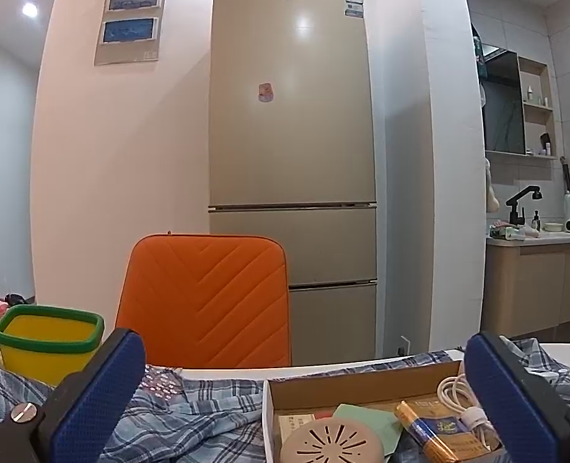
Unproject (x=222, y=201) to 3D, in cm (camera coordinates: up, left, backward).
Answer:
(8.9, 18.7, -111.8)

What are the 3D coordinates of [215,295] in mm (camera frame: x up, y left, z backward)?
(-122, 133, -713)

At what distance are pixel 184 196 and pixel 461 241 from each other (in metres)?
1.139

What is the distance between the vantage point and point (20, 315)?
0.408 m

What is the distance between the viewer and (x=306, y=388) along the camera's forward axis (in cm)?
39.9

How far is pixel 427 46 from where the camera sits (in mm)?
1248

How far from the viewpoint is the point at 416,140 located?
140.1cm

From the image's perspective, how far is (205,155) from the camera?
1.599 metres

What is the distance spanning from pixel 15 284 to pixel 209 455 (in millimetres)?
3383

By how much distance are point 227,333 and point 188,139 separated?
1.113 meters

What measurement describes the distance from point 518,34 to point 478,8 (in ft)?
1.024

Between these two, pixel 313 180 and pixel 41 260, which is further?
pixel 41 260

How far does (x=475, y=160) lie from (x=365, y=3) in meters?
1.000

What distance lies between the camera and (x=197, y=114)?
158.3 cm

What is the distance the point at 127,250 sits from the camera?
1585 mm

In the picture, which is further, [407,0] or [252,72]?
[407,0]

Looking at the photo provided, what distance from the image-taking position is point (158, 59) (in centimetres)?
154.3

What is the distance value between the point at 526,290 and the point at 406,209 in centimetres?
62.6

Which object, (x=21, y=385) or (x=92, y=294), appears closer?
(x=21, y=385)

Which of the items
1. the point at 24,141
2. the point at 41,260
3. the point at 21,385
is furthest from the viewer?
the point at 24,141

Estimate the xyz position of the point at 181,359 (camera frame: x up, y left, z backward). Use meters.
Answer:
(-0.253, 0.206, -0.704)

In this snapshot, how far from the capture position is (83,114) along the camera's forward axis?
151.7cm

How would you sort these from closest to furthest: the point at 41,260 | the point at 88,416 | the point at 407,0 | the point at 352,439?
1. the point at 88,416
2. the point at 352,439
3. the point at 407,0
4. the point at 41,260
